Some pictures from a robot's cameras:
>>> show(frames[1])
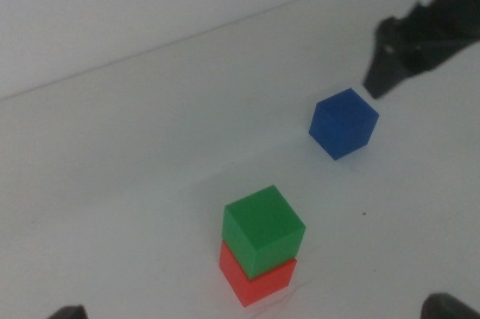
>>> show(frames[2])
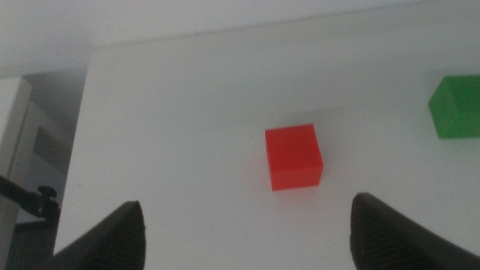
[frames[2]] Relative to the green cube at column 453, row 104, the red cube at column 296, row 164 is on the left in the image.
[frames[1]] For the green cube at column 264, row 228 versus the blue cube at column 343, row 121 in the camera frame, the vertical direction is down.
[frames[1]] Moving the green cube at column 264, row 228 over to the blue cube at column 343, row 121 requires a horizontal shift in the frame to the right.
